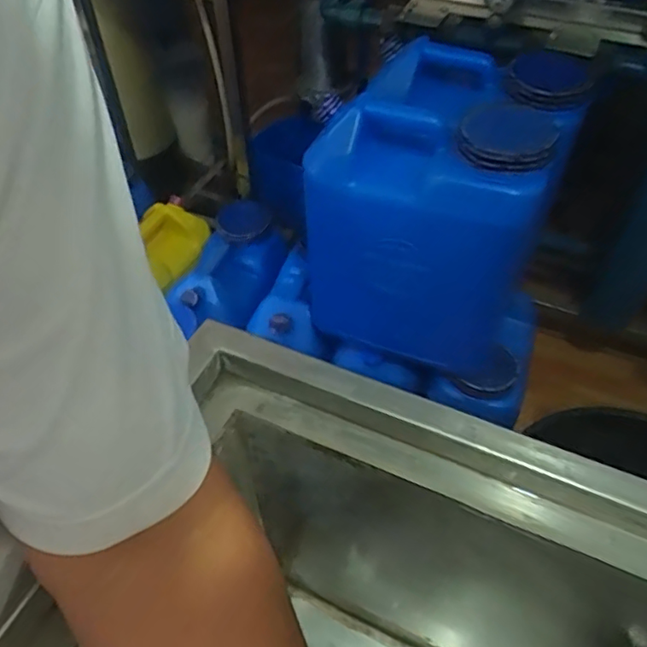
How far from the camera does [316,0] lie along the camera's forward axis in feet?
3.679

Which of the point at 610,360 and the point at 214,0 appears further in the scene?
the point at 610,360

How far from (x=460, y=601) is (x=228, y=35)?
0.988 m

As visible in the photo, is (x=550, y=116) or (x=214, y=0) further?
(x=214, y=0)

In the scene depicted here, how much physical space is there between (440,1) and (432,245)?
0.522m

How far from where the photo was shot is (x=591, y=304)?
148.7 centimetres

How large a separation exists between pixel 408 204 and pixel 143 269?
558mm

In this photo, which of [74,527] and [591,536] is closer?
[74,527]

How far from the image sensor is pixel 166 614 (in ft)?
0.821

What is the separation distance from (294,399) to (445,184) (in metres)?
0.422

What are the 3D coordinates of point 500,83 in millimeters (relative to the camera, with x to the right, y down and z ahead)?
(246, -334, 805)

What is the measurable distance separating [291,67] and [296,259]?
47.2cm

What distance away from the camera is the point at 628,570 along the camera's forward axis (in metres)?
0.366

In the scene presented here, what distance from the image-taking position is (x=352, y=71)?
4.218ft

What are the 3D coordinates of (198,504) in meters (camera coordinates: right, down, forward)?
(-0.058, 0.083, 0.267)

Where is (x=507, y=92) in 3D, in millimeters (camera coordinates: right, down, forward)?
(255, -320, 805)

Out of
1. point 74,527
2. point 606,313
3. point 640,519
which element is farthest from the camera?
point 606,313

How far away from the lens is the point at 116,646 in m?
0.251

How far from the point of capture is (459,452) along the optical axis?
40.7 cm

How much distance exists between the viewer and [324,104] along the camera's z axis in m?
0.771

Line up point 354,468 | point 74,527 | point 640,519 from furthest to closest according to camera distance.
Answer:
point 354,468 > point 640,519 > point 74,527

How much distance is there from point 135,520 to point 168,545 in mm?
23

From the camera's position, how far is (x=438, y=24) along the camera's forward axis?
37.13 inches
